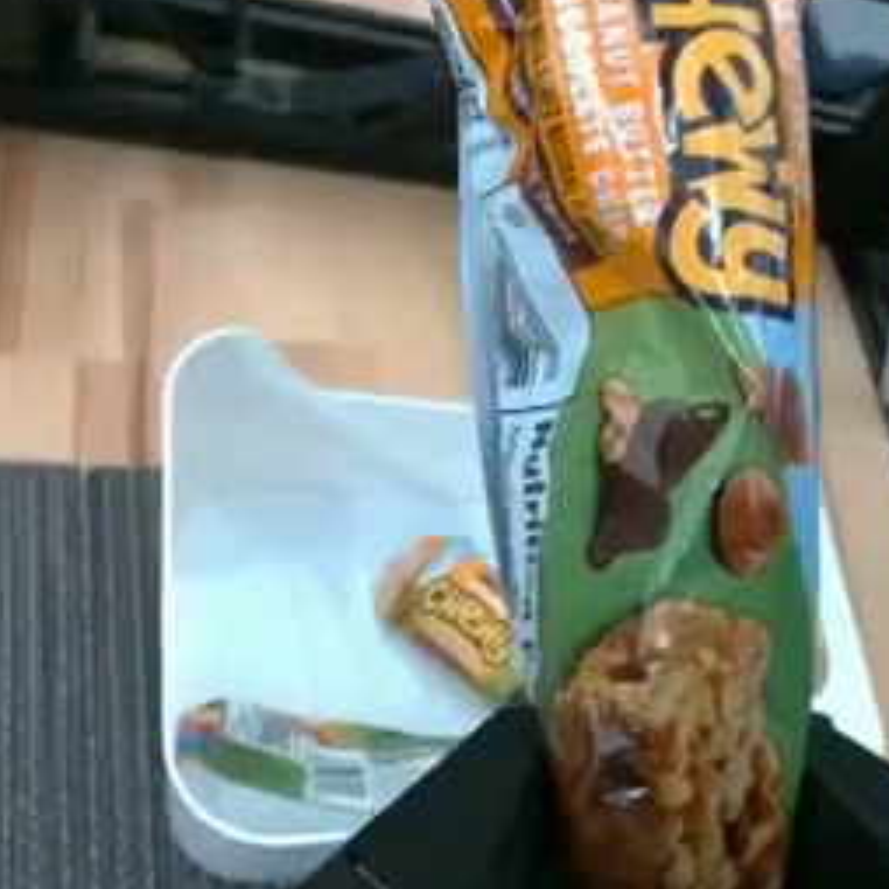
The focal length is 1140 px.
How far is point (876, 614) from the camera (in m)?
0.452
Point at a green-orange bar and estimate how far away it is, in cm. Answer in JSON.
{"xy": [631, 376], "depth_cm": 8.5}
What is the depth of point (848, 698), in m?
0.329
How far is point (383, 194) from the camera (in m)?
0.450
